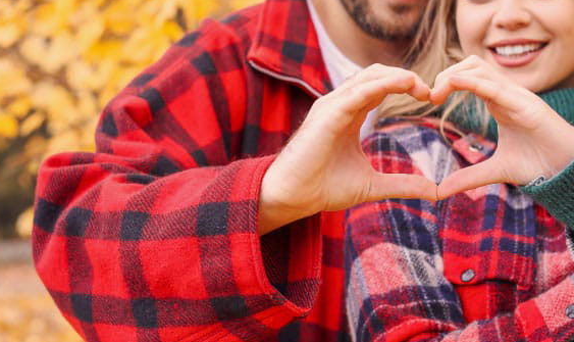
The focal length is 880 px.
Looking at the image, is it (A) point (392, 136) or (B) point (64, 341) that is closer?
(A) point (392, 136)

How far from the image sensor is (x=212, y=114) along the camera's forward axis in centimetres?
186

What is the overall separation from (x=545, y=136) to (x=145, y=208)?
2.11ft

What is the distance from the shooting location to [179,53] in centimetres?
195

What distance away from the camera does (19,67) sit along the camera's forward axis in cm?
377

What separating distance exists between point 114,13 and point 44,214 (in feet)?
5.43

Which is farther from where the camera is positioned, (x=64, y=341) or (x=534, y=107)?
(x=64, y=341)

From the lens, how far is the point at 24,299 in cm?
1005

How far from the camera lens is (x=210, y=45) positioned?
77.0 inches

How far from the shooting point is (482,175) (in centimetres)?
133

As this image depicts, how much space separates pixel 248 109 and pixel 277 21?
10.3 inches

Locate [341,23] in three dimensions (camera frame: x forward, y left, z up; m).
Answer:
(2.22, -0.14, 0.37)

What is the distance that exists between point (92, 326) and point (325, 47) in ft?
3.15

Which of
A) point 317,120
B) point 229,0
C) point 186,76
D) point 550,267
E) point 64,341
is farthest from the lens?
point 64,341

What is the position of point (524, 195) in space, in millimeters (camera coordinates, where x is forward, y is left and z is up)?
(1642, -448, -46)

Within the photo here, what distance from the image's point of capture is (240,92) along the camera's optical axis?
6.32 feet

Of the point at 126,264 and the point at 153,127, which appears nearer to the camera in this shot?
the point at 126,264

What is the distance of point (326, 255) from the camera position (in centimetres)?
186

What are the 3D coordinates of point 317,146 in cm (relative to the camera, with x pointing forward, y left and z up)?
(124, -4, 3)

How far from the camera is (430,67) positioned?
6.23ft

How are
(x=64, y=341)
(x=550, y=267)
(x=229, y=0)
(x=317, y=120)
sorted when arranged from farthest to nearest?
(x=64, y=341) → (x=229, y=0) → (x=550, y=267) → (x=317, y=120)

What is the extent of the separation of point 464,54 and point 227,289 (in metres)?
0.80

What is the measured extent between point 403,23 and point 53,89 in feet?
6.87
